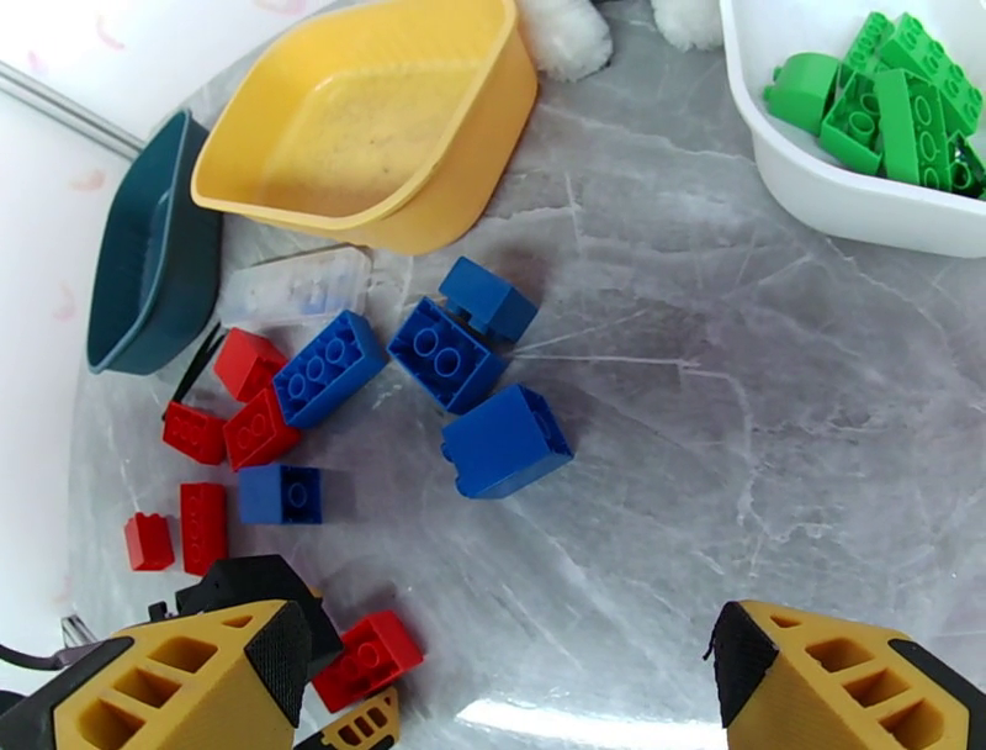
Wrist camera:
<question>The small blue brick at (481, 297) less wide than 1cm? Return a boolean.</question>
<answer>False</answer>
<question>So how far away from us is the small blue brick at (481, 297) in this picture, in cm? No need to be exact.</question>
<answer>22cm</answer>
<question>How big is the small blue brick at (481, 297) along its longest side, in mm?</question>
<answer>42mm</answer>
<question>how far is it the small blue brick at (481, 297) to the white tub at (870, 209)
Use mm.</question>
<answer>162mm</answer>
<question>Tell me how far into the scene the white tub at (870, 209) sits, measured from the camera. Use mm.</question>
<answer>143mm</answer>
